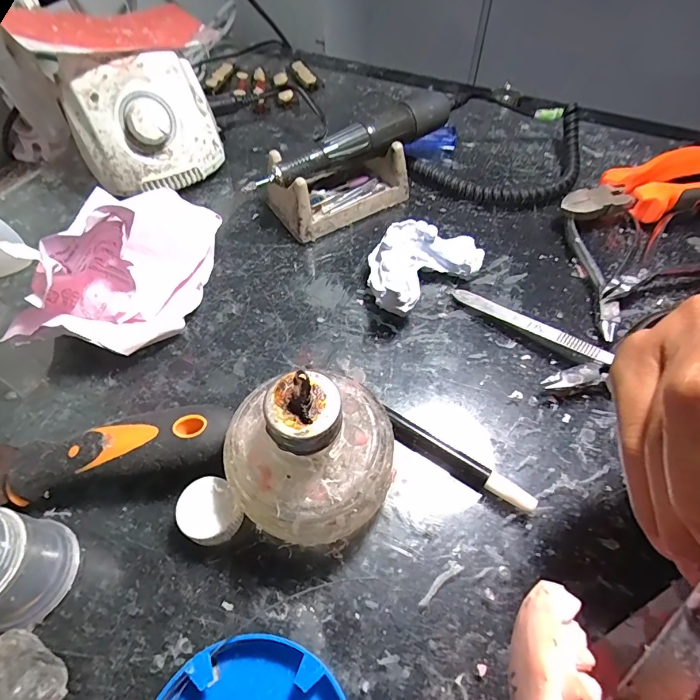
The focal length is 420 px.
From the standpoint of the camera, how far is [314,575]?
190mm

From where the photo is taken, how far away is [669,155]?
1.076 ft

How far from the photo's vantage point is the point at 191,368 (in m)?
0.256

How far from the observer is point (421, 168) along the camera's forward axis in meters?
0.351

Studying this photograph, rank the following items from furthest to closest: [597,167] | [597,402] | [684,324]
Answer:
[597,167] > [597,402] > [684,324]

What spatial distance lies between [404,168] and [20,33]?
27.7 cm

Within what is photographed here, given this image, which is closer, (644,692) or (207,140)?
(644,692)

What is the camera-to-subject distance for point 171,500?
20.9cm

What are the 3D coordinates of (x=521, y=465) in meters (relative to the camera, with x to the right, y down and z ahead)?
(0.089, 0.061, 0.220)

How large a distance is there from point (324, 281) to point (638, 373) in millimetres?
203

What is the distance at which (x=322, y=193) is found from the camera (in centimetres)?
31.7

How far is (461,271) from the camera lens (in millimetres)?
279

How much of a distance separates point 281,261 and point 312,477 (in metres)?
0.185

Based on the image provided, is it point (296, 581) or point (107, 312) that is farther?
point (107, 312)

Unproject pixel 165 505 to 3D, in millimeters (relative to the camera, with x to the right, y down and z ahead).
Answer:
(-93, 78, 208)

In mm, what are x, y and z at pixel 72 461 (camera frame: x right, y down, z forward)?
(-132, 53, 197)

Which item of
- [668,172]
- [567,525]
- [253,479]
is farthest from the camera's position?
[668,172]

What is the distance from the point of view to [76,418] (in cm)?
23.7

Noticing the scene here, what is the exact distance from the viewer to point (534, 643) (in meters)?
0.109

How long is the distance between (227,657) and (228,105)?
408 millimetres

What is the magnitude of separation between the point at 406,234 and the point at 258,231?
11.7 cm

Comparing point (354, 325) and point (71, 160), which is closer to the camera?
point (354, 325)

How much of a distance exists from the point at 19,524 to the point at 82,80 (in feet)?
1.015
